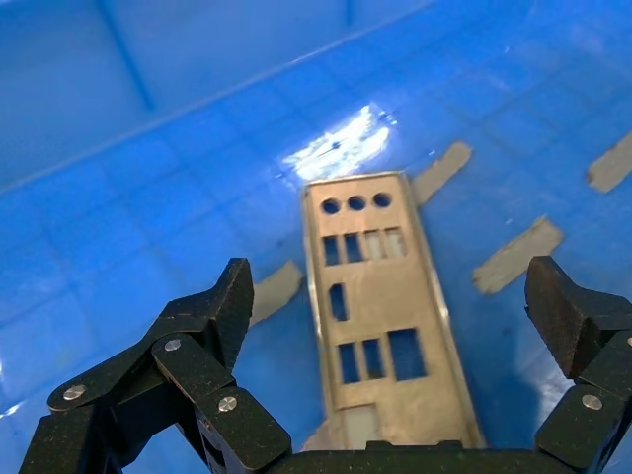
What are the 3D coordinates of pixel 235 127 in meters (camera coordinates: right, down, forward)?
(-0.041, -0.056, 0.228)

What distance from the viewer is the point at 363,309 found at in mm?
166

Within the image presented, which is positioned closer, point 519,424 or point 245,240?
point 519,424

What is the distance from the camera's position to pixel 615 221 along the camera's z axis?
0.174m

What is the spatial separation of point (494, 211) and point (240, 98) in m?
0.146

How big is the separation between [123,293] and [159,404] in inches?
3.51

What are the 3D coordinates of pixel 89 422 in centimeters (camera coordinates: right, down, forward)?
(-4.4, 3.6, 8.7)

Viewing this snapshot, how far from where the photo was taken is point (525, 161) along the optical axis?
19.8 cm

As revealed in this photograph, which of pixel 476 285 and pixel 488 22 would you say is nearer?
pixel 476 285

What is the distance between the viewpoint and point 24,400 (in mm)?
162

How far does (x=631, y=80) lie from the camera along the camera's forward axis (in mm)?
223

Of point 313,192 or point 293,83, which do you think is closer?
point 313,192

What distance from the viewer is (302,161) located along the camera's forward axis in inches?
8.32

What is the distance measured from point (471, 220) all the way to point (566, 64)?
5.08 inches

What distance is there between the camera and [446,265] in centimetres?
17.3

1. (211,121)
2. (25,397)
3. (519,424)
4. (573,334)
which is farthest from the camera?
(211,121)

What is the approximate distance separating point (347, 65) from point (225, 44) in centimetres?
6.7

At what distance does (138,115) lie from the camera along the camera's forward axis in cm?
22.8

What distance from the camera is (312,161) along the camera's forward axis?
0.211 metres

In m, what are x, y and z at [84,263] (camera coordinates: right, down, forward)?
(-0.098, 0.011, 0.192)

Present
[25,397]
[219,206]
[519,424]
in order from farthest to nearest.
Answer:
[219,206] > [25,397] > [519,424]

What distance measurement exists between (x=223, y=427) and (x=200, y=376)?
1.7cm

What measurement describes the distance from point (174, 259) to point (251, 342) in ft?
0.169
